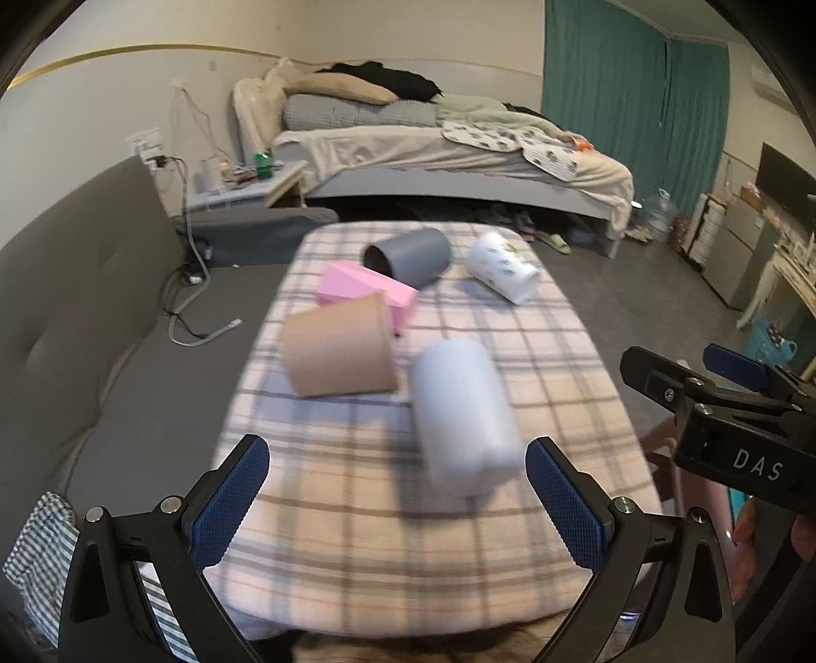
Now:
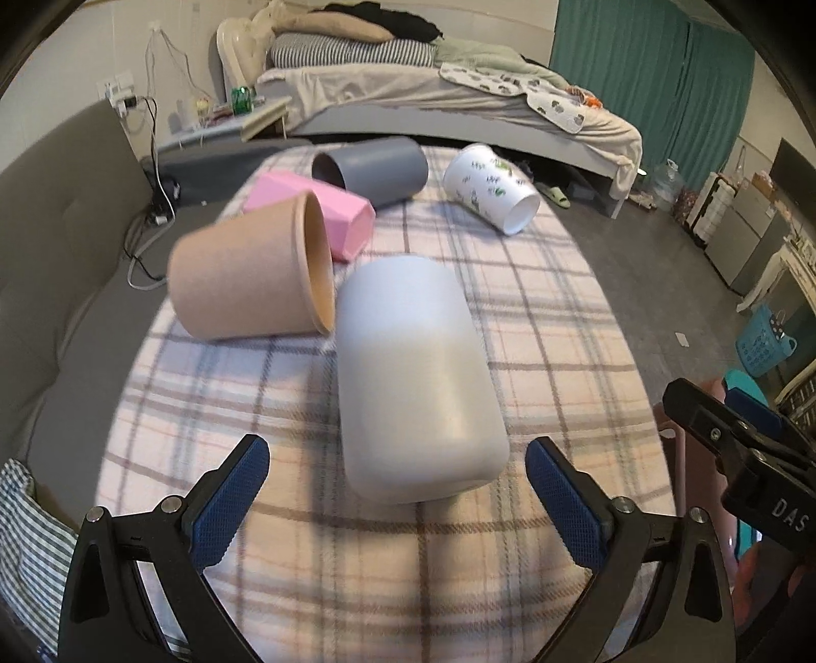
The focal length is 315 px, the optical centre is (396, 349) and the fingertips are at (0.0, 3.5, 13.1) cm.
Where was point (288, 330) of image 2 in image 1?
[370, 389]
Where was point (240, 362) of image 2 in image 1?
[331, 412]
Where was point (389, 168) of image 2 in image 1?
[424, 256]
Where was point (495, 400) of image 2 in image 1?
[516, 429]
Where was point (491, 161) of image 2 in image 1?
[501, 246]
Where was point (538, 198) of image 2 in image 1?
[539, 271]
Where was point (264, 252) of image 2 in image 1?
[362, 338]
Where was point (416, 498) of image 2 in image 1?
[474, 488]
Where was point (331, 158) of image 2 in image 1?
[380, 251]
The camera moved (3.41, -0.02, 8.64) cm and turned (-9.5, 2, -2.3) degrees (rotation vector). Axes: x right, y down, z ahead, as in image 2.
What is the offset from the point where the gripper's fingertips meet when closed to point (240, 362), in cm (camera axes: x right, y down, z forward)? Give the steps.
Same point in image 1: (331, 412)
Lens distortion: too large to triangulate
Depth by eye ≈ 18.9 cm
Right of the camera ≈ -10.2 cm
Down from the camera ≈ 0.9 cm
Offset = (right, down, depth) − fingertips = (-10.2, 0.9, 18.9) − (0.0, 3.5, 13.1) = (-10.2, -2.6, 5.8) cm
Between the fingers? no
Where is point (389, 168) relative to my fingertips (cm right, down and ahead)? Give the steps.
Same point in image 1: (424, 256)
Lens distortion: too large to triangulate
Depth by eye ≈ 25.9 cm
Right of the camera ≈ -0.7 cm
Down from the camera ≈ -16.9 cm
Offset = (right, down, depth) − fingertips = (-0.7, -16.9, 25.9) − (0.0, 3.5, 13.1) = (-0.7, -20.4, 12.8) cm
Between the fingers? no
